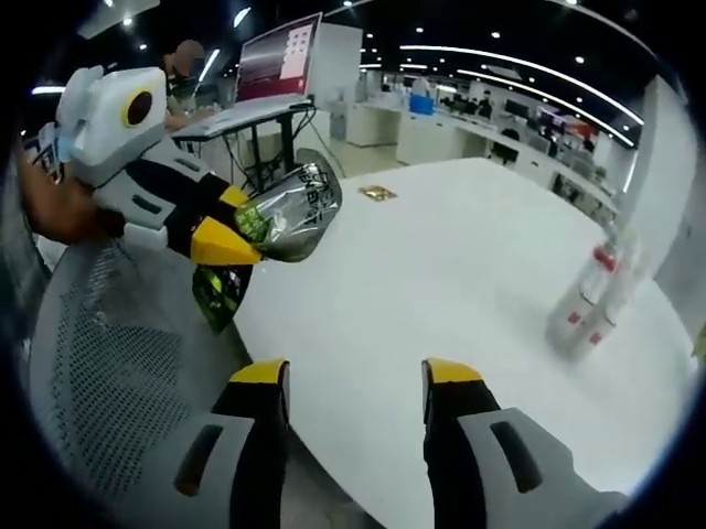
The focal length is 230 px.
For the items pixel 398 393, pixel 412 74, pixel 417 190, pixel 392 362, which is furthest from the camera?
pixel 412 74

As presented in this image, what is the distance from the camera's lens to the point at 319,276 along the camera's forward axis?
29.0 centimetres

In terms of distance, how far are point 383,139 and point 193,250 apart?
3976mm

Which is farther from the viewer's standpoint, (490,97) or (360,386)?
(490,97)

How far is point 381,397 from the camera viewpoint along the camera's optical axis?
180mm

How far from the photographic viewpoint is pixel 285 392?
89 mm

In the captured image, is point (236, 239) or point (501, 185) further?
point (501, 185)

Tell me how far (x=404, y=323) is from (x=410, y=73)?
618.6 cm

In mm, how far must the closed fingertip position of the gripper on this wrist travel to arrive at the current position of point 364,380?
84

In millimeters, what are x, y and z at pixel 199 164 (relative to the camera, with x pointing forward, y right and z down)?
(142, -122, -75)

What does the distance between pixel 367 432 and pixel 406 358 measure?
82mm

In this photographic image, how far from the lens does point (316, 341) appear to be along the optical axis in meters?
0.221

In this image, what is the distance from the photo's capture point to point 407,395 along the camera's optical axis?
18.1cm

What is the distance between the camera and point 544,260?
0.342 m

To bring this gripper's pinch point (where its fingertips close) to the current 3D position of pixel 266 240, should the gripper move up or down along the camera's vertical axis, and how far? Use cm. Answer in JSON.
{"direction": "up", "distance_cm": 6.7}

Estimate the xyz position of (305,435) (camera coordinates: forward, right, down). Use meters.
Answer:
(0.149, -0.041, 0.145)

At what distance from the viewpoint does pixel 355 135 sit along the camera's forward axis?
10.981 ft

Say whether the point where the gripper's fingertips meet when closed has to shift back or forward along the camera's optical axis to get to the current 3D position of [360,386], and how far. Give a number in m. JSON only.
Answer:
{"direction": "forward", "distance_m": 0.060}

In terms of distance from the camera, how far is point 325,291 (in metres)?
0.271

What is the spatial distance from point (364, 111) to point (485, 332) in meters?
3.710

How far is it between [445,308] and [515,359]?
0.363ft

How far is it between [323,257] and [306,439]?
22.8 cm

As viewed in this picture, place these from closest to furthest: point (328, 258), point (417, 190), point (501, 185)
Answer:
point (328, 258)
point (417, 190)
point (501, 185)

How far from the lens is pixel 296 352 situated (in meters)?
0.210

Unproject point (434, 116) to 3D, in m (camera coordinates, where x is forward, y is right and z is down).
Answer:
(2.530, 1.036, -1.900)

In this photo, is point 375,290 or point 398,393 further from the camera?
point 375,290

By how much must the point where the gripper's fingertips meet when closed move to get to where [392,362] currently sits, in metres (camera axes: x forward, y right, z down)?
(0.080, 0.024, 0.042)
